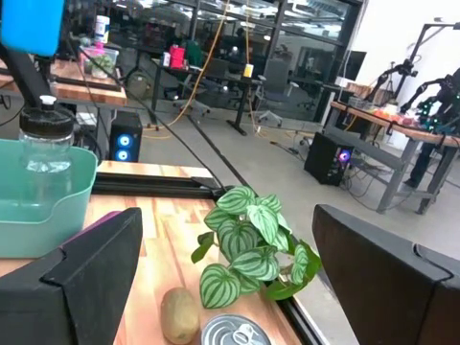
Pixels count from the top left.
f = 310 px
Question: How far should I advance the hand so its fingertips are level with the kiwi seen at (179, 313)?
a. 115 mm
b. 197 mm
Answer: b.

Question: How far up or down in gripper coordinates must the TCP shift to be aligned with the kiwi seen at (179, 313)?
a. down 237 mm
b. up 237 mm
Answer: a.

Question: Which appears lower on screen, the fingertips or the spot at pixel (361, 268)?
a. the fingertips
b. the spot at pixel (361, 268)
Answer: b.

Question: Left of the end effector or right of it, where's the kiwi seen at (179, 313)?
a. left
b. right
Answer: a.

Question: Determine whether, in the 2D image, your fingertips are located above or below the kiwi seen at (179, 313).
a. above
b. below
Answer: a.

